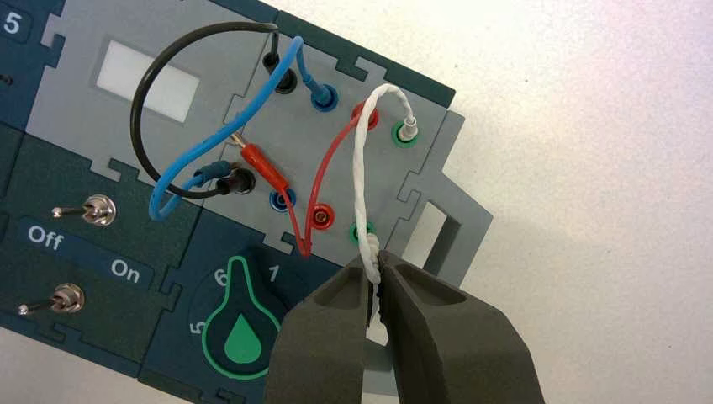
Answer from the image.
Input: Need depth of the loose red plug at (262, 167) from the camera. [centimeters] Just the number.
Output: 17.9
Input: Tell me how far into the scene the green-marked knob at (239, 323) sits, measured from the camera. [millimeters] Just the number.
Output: 177
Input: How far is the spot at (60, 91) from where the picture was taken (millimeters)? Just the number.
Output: 183
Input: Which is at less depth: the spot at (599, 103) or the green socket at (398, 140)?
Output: green socket at (398, 140)
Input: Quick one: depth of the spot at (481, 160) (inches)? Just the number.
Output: 10.7
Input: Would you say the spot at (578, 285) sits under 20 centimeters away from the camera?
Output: No.
